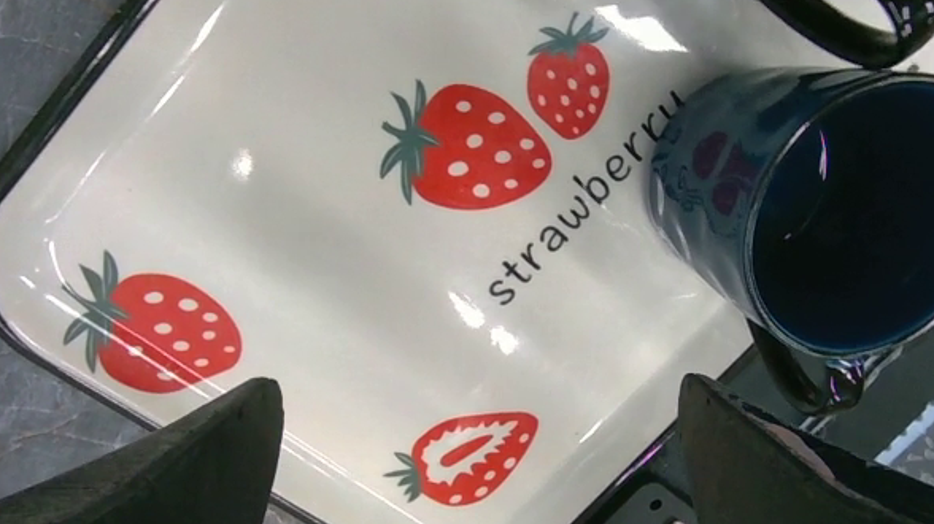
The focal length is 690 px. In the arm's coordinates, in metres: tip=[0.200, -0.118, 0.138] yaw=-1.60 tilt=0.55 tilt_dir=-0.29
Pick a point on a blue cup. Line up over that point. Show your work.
Blue cup: at (828, 192)
Spot straight below the gripper: (426, 241)
Offset right in the picture ≈ 0.162 m
Offset up in the picture ≈ 0.016 m
Picture right, in the arm's axes = (cos(yaw), sin(yaw)) = (cos(-1.60), sin(-1.60)) = (-0.029, -1.000)
Picture up, in the arm's axes = (-sin(yaw), cos(yaw)) = (1.000, -0.029)
Move = offset right × picture right + offset up × picture up = 0.162 × (-0.029, -1.000) + 0.016 × (1.000, -0.029) = (0.011, -0.162) m
New position = tip + move = (0.200, -0.118) + (0.011, -0.162) = (0.211, -0.280) m
Distance to move = √(0.011² + (-0.162)²) = 0.162 m
Lined up before moving (within 0.02 m)? 0.162 ≥ 0.02, so no
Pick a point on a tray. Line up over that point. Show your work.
Tray: at (219, 240)
Spot straight below the gripper: (426, 241)
Offset right in the picture ≈ -0.076 m
Offset up in the picture ≈ 0.004 m
Picture right, in the arm's axes = (cos(yaw), sin(yaw)) = (cos(-1.60), sin(-1.60)) = (-0.029, -1.000)
Picture up, in the arm's axes = (-sin(yaw), cos(yaw)) = (1.000, -0.029)
Move = offset right × picture right + offset up × picture up = -0.076 × (-0.029, -1.000) + 0.004 × (1.000, -0.029) = (0.006, 0.076) m
New position = tip + move = (0.200, -0.118) + (0.006, 0.076) = (0.206, -0.042) m
Distance to move = √(0.006² + 0.076²) = 0.076 m
Lined up before moving (within 0.02 m)? 0.076 ≥ 0.02, so no
